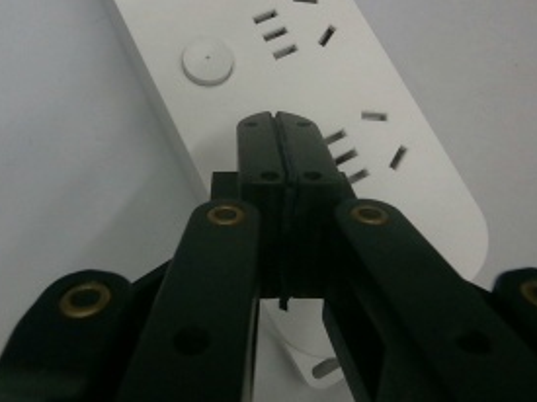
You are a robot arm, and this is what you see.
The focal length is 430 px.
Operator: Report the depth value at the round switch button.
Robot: 12.2 cm
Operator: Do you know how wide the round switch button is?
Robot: 1.4 cm
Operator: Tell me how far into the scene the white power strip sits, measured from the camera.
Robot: 12.6 cm
